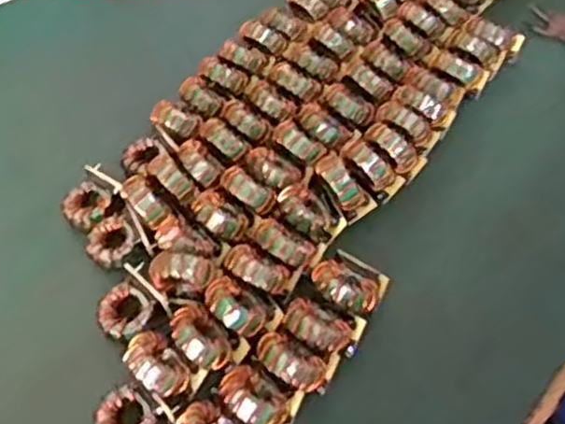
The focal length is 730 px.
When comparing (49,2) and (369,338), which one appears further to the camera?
(49,2)

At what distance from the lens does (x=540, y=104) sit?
524 millimetres

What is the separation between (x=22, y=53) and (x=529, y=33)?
39.8 centimetres

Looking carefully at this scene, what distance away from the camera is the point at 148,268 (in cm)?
42.9

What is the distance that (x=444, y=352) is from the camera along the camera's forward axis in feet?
1.38

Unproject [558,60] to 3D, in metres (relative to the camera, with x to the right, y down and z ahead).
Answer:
(0.206, -0.114, 0.541)

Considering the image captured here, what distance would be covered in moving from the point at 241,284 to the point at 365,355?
78 millimetres

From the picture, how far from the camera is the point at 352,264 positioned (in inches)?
17.06

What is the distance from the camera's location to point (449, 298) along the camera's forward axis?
43.5 centimetres

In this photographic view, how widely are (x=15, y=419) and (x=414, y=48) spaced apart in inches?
13.94

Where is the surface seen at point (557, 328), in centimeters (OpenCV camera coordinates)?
(15.3, 6.2, 42.9)

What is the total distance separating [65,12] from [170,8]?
3.48 inches

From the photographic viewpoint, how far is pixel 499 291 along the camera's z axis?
0.44 metres

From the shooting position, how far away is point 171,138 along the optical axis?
0.49 metres

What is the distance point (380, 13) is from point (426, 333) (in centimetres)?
25.0

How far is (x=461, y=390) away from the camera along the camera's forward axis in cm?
41.3

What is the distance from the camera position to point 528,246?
0.46 meters

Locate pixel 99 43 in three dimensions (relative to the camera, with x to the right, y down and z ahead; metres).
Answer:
(-0.154, -0.142, 0.590)

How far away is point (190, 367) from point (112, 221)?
4.35 inches
